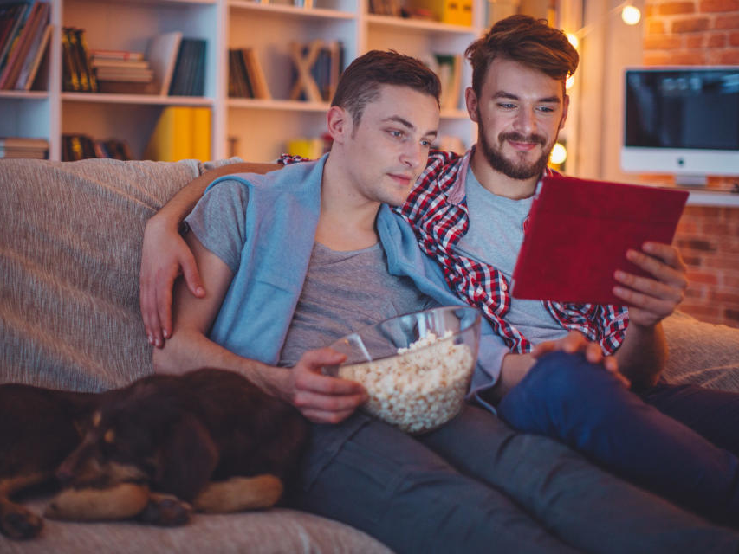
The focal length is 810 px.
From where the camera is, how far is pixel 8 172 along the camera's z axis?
4.99ft

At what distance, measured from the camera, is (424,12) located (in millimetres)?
4130

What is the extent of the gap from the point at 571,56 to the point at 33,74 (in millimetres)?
2135

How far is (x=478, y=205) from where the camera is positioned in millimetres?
1829

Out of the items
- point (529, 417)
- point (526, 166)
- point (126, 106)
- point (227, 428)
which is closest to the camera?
point (227, 428)

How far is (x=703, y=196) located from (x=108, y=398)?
9.92ft

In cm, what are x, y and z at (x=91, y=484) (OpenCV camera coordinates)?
(-36, 27, 103)

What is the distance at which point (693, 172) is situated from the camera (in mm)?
3902

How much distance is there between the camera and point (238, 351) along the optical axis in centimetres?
148

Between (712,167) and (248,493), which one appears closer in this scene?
(248,493)

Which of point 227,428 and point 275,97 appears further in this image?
point 275,97

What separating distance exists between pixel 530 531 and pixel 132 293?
0.90 meters

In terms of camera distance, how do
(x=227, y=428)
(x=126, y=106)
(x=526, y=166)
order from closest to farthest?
(x=227, y=428)
(x=526, y=166)
(x=126, y=106)

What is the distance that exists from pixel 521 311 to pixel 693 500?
61 centimetres

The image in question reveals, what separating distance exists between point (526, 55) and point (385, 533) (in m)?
1.15

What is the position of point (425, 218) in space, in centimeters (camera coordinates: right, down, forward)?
(12, -13, 177)

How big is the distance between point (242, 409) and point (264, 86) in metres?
2.78

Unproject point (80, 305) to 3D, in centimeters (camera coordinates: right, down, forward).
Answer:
(-54, 5, 150)

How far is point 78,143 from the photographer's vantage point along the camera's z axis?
129 inches

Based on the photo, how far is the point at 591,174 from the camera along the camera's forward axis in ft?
15.7

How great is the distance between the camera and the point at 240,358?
1.38m

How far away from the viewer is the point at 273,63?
395 cm

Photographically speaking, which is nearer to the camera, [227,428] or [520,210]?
[227,428]
